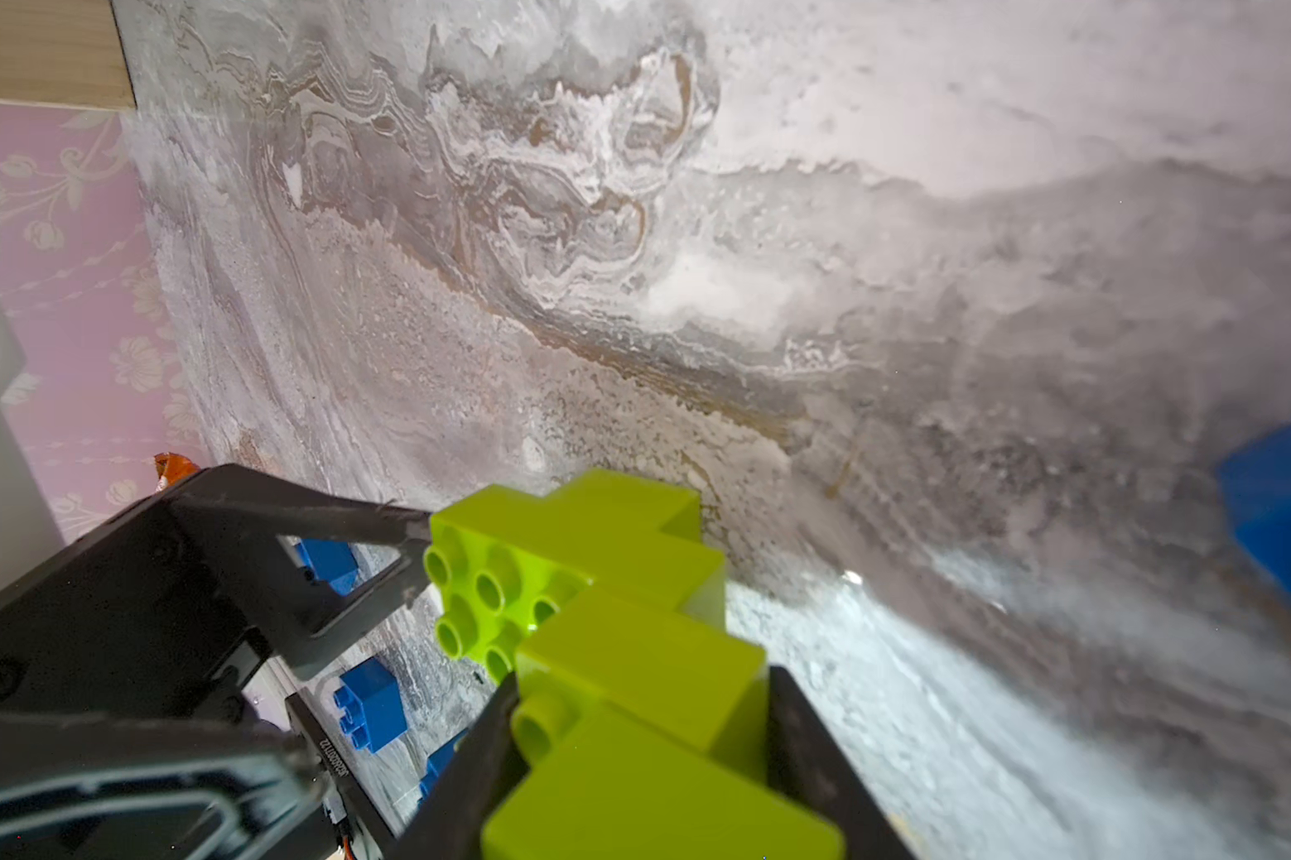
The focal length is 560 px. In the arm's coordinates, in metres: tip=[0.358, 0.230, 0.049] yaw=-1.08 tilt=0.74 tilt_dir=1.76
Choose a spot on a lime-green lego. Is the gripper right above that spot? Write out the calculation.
Lime-green lego: at (619, 653)
Where the gripper would land: (758, 592)
Error right in the picture ~ 0.004 m
Error up in the picture ~ 0.017 m, ignoring height (the point only appears below the landing spot because of the viewpoint)
Picture right, in the arm's axes = (cos(yaw), sin(yaw)) = (cos(-1.08), sin(-1.08)) = (0.471, -0.882)
Picture up, in the arm's axes = (-sin(yaw), cos(yaw)) = (0.882, 0.471)
Move = error right * picture right + error up * picture up = 0.004 * (0.471, -0.882) + 0.017 * (0.882, 0.471) = (0.017, 0.004) m
Target = tip + move = (0.358, 0.230) + (0.017, 0.004) = (0.375, 0.234) m
Distance to move = sqrt(0.017**2 + 0.004**2) = 0.017 m
Lined up (within 0.02 m)? 0.017 < 0.02, so yes
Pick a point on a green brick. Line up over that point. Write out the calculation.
Green brick: at (519, 550)
Where the gripper would land: (758, 592)
Error right in the picture ~ -0.030 m
Error up in the picture ~ 0.015 m
Picture right, in the arm's axes = (cos(yaw), sin(yaw)) = (cos(-1.08), sin(-1.08)) = (0.471, -0.882)
Picture up, in the arm's axes = (-sin(yaw), cos(yaw)) = (0.882, 0.471)
Move = error right * picture right + error up * picture up = -0.030 * (0.471, -0.882) + 0.015 * (0.882, 0.471) = (-0.001, 0.034) m
Target = tip + move = (0.358, 0.230) + (-0.001, 0.034) = (0.357, 0.264) m
Distance to move = sqrt((-0.001)**2 + 0.034**2) = 0.034 m
Lined up already (within 0.02 m)? 0.034 >= 0.02, so no
